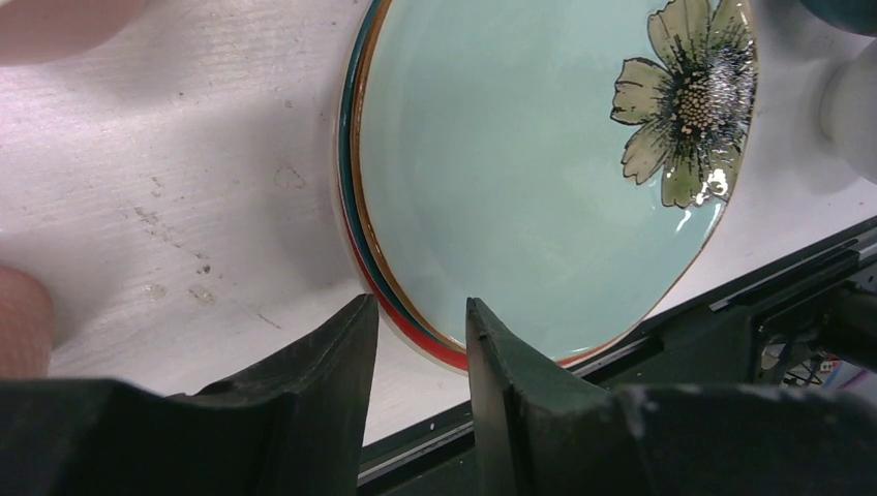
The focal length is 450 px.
Operator: If the gripper must move toward the white mug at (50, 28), should it shift right or left in the camera image?
Robot: left
Operator: If the image were cropped to keep only x < width / 2, would the white mug be cut out?
Robot: no
